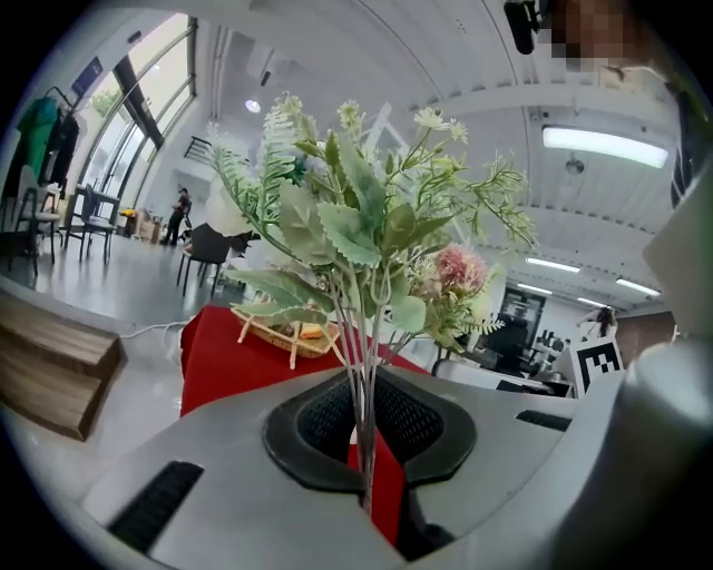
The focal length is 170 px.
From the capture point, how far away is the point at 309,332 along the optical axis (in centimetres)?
43.7

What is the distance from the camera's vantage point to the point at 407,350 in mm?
2254

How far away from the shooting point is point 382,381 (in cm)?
8.9

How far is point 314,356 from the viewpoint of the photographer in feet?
1.143

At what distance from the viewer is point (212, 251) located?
4.329ft

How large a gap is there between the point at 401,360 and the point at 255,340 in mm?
455

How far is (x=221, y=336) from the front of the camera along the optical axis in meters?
0.317

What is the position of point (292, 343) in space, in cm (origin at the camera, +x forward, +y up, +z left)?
(33.3, -12.8, 14.2)

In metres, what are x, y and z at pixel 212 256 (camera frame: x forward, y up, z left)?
(1.334, 0.263, 1.444)

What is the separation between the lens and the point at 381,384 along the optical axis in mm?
89

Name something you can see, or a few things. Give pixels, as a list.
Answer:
- thin stems (364, 429)
- leaves (357, 224)

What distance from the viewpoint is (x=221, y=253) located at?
140.7 cm
